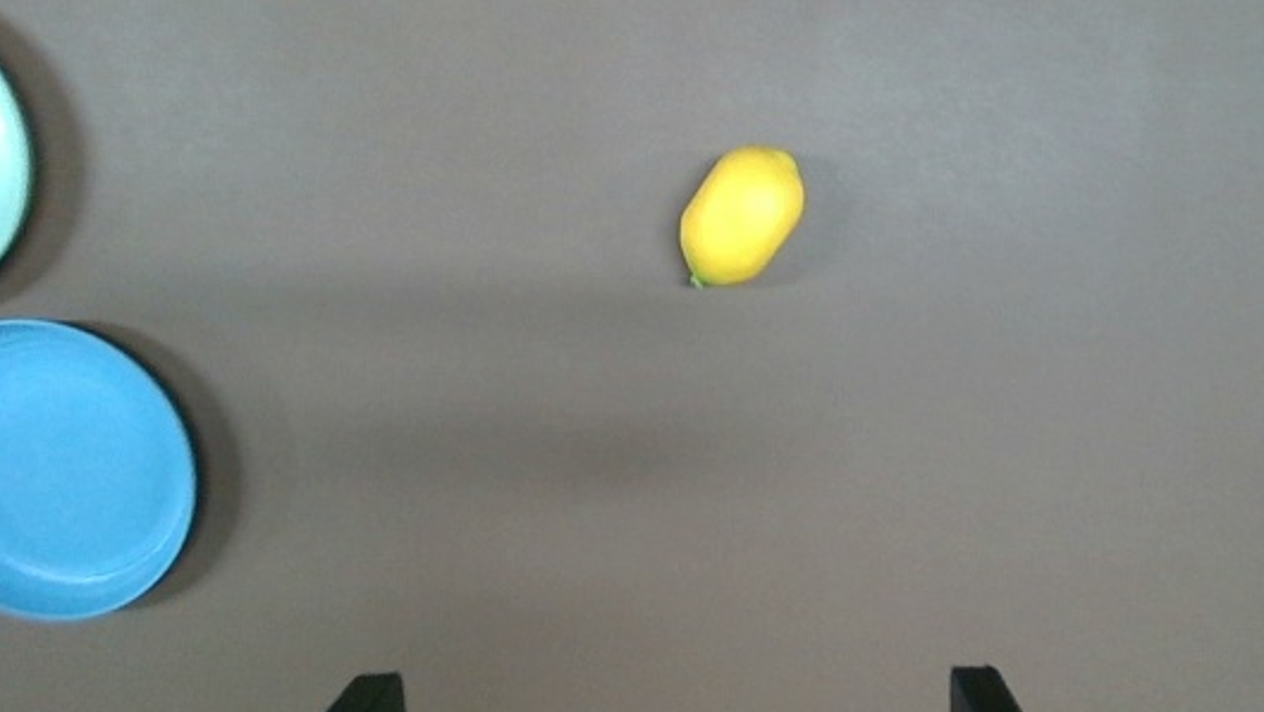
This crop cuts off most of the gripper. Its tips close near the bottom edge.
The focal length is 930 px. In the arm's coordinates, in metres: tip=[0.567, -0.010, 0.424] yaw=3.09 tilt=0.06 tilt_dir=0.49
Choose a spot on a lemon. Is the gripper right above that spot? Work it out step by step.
Lemon: pixel (744, 211)
Spot straight below the gripper: (750, 343)
Error right in the picture ≈ 0.000 m
Error up in the picture ≈ 0.082 m
Picture right, in the arm's axes = (cos(yaw), sin(yaw)) = (cos(3.09), sin(3.09)) = (-0.999, 0.052)
Picture up, in the arm's axes = (-sin(yaw), cos(yaw)) = (-0.052, -0.999)
Move = error right * picture right + error up * picture up = 0.000 * (-0.999, 0.052) + 0.082 * (-0.052, -0.999) = (-0.004, -0.082) m
Goal = tip + move = (0.567, -0.010) + (-0.004, -0.082) = (0.563, -0.092) m
Length of the move = sqrt((-0.004)^2 + (-0.082)^2) = 0.082 m
Lined up (within 0.02 m)? 0.082 >= 0.02, so no
